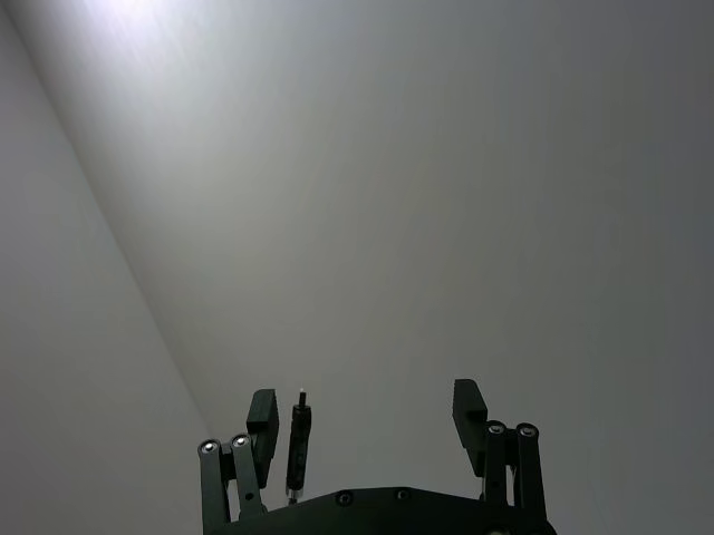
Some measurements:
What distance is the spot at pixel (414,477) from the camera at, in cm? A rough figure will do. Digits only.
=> 51
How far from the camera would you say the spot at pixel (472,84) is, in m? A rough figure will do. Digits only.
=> 0.33
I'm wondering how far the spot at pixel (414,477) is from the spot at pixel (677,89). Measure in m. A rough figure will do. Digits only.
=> 0.45
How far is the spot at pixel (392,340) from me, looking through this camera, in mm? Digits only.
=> 465
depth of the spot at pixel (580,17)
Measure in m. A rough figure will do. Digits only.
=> 0.27
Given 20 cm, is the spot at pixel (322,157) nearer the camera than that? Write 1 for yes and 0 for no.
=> 0
